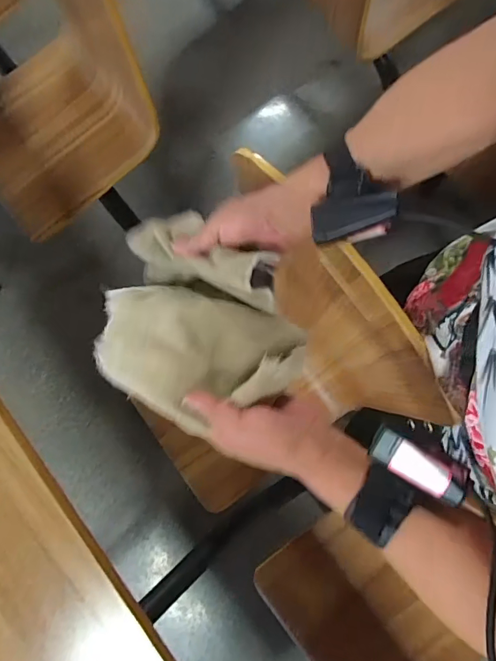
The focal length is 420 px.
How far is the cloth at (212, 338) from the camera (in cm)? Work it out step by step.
Edge pixels: (105, 292), (287, 390)
True size ≈ 19.7 cm
Size in pixels = √((287 - 105)² + (390 - 292)²) = 207 px
Depth = focal length · true size / size in pixels = 420 · 19.7 / 207 = 40.0 cm
